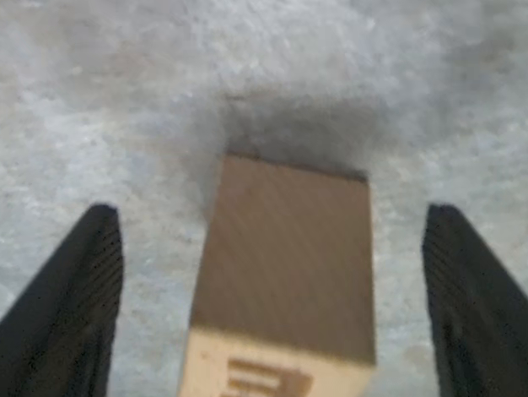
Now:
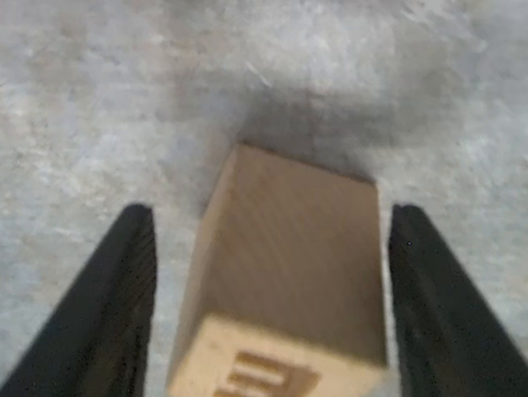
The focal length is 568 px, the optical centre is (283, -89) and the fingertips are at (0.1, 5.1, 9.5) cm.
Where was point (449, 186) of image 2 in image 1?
[398, 164]
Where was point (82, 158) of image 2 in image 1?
[58, 188]
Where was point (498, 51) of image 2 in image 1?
[388, 24]
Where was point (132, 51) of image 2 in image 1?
[60, 84]
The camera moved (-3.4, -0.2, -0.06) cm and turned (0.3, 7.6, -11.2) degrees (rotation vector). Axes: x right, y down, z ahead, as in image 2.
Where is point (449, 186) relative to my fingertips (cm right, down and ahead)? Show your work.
In image 1: (398, 164)
Lens distortion: small
Without the rotation = (398, 164) rotated by (-0.3, -7.6, 11.2) degrees = (271, 175)
Shift in x = 271 − 449 = -178 px
Pixels from centre = 271 − 283 = -12 px
Depth = (focal length × move right − pixels from centre × move ahead) ÷ shift = (568 × (-3.4) − (-12) × (-0.06)) ÷ (-178) = (-1931.2 − 0.72) ÷ (-178) = -1931.92 ÷ (-178) = 10.9 cm
Right of the camera ≈ 3.2 cm
Down from the camera ≈ 4.9 cm
From the fingertips = (right, down, depth) − fingertips = (3.2, 4.9, 10.9) − (0.1, 5.1, 9.5) = (3.1, -0.2, 1.4) cm
If I closed now, would that point be between the fingertips? maybe
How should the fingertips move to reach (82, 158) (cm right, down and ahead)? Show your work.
In image 1: (58, 188)
Lens distortion: small
Without the rotation = (58, 188) rotated by (-0.3, -7.6, 11.2) degrees = (-90, 151)
Shift in x = -90 − 82 = -172 px
Pixels from centre = -90 − 283 = -373 px
Depth = (focal length × move right − pixels from centre × move ahead) ÷ shift = (568 × (-3.4) − (-373) × (-0.06)) ÷ (-172) = (-1931.2 − 22.38) ÷ (-172) = -1953.58 ÷ (-172) = 11.4 cm
Right of the camera ≈ -4.0 cm
Down from the camera ≈ 4.6 cm
From the fingertips = (right, down, depth) − fingertips = (-4.0, 4.6, 11.4) − (0.1, 5.1, 9.5) = (-4.1, -0.5, 1.9) cm
If I closed now, would that point be between the fingertips? no
